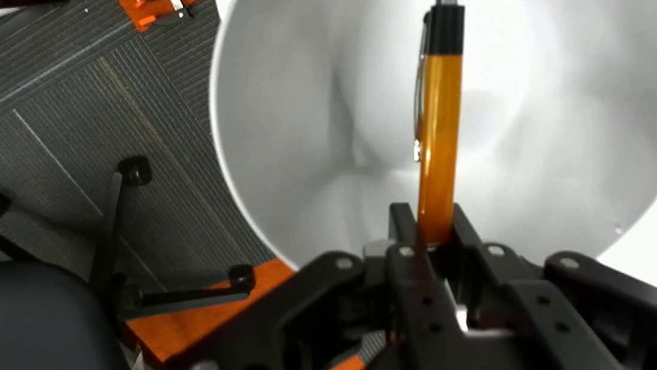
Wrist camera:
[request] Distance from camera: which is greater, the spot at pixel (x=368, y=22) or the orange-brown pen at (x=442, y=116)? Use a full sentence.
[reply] Comparing how far the spot at pixel (x=368, y=22) and the orange-brown pen at (x=442, y=116) are from the camera, the farther is the spot at pixel (x=368, y=22).
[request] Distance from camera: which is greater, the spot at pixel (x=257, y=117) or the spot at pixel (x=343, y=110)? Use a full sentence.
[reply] Comparing how far the spot at pixel (x=257, y=117) and the spot at pixel (x=343, y=110) are from the camera, the farther is the spot at pixel (x=343, y=110).
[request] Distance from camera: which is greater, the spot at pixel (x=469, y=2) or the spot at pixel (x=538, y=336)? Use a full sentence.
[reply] Comparing how far the spot at pixel (x=469, y=2) and the spot at pixel (x=538, y=336) are from the camera, the farther is the spot at pixel (x=469, y=2).
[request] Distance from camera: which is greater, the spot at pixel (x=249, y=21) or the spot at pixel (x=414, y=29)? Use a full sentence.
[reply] Comparing how far the spot at pixel (x=249, y=21) and the spot at pixel (x=414, y=29) are from the camera, the farther is the spot at pixel (x=414, y=29).
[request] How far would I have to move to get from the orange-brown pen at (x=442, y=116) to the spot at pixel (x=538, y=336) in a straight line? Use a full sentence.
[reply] Measured in 3D, the distance from the orange-brown pen at (x=442, y=116) to the spot at pixel (x=538, y=336) is 0.073 m.
